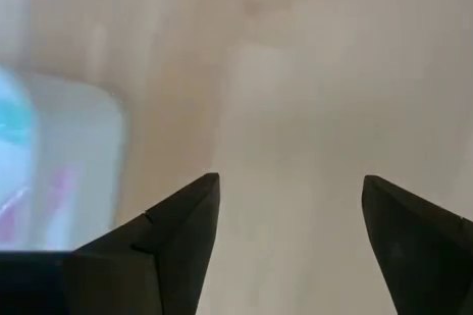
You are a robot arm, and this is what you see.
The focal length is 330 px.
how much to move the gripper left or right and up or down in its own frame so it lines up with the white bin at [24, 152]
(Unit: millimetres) Go 165 millimetres to the left and 28 millimetres down.
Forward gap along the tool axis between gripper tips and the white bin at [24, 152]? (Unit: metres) Still 0.100 metres.
